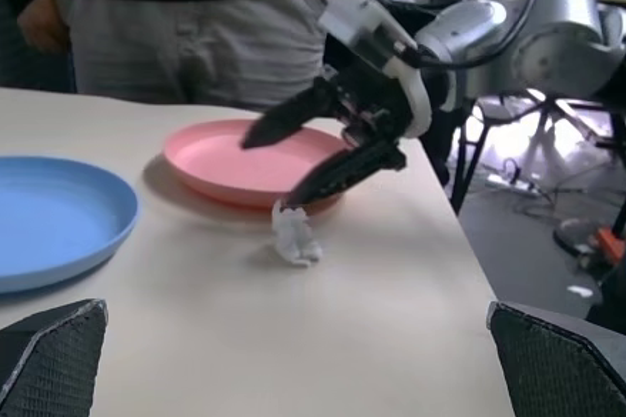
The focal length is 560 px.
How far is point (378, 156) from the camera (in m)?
0.38
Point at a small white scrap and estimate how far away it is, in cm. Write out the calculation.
Position in the image: (297, 246)
Endpoints: (278, 201), (305, 266)
Size in the image = √((305 − 278)² + (266 − 201)²) = 70 px
True size ≈ 5.2 cm
Distance = focal length × true size ÷ size in the image = 560 × 5.2 ÷ 70 = 41.6 cm
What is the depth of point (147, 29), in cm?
82.4
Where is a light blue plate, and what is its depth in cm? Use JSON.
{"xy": [6, 224], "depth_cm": 41.9}
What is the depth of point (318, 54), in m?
0.85
